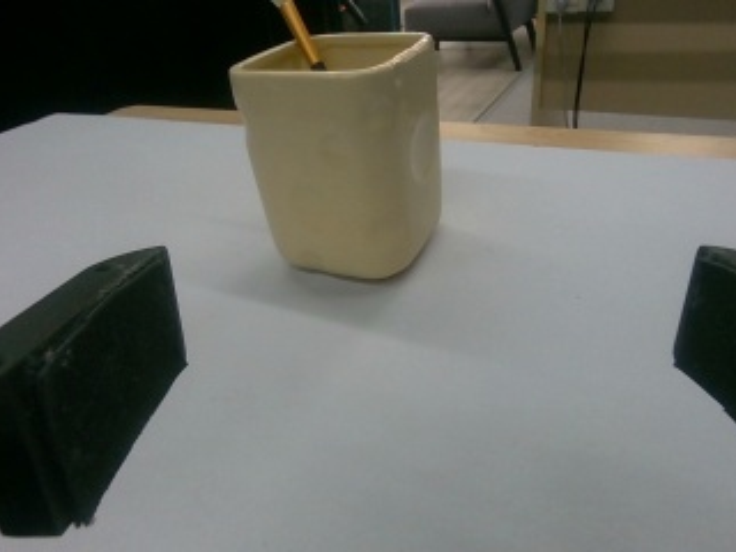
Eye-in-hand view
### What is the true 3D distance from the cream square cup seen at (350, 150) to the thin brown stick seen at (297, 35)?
9.3 centimeters or so.

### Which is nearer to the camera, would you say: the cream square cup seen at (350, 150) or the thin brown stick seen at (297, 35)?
The cream square cup is nearer.

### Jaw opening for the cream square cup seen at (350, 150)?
About 9.7 centimeters.

